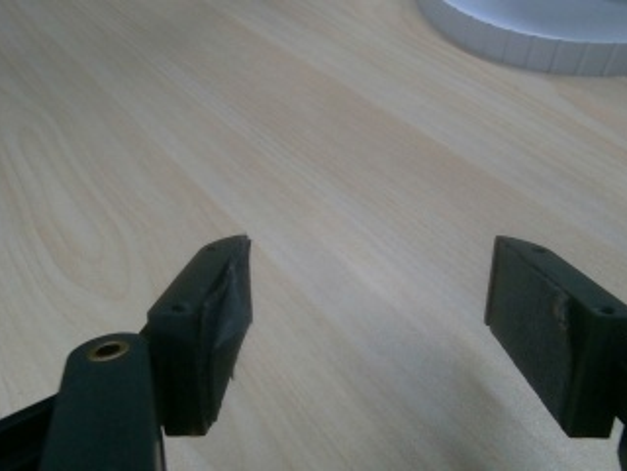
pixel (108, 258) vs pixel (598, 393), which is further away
Pixel (108, 258)
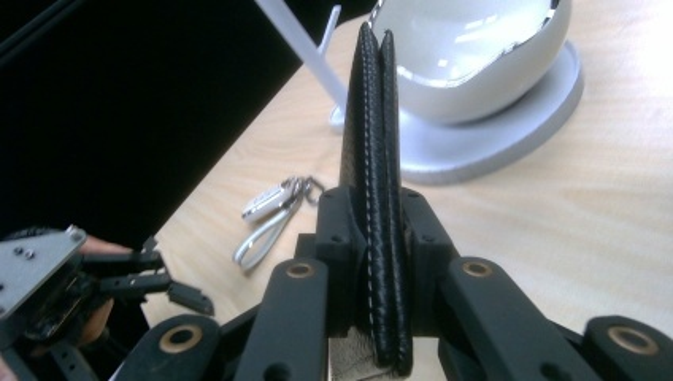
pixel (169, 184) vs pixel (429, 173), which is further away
Pixel (169, 184)
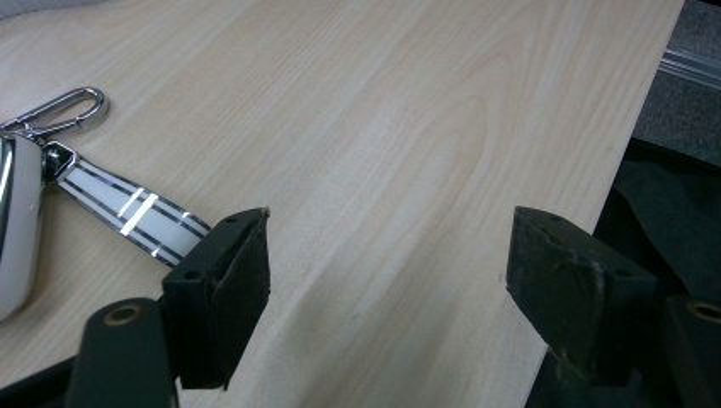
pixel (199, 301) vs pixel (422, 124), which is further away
Pixel (422, 124)
